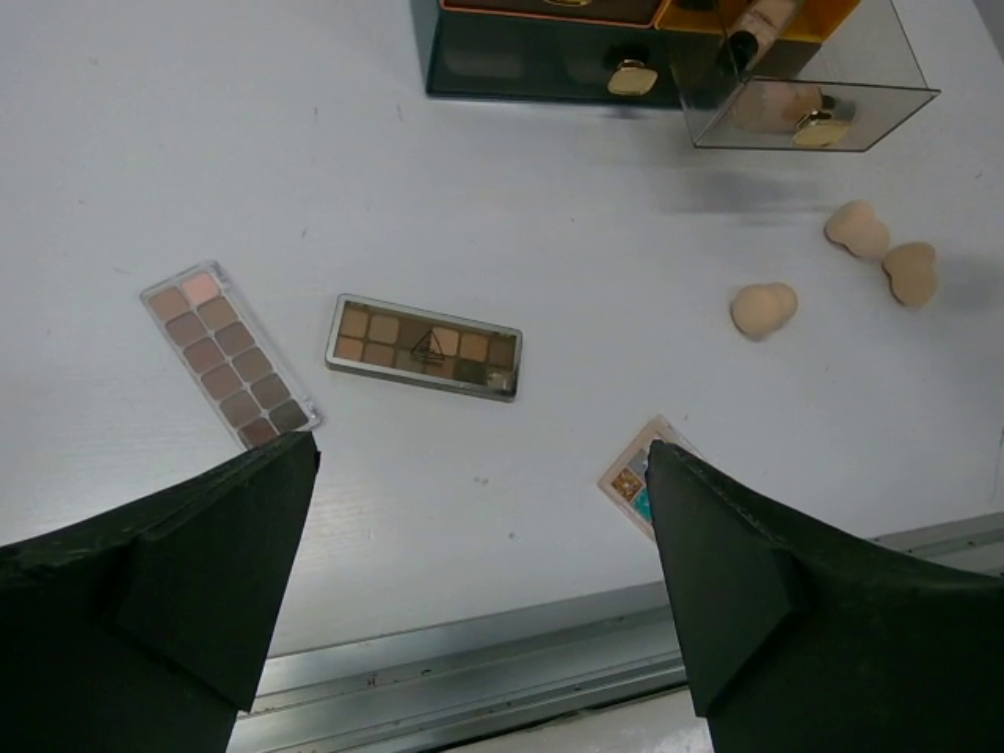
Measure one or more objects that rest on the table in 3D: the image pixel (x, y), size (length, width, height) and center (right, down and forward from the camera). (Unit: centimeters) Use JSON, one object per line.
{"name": "beige makeup sponge", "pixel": [758, 311], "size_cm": [4.4, 3.8, 3.3], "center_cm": [20.7, -5.2, 48.8]}

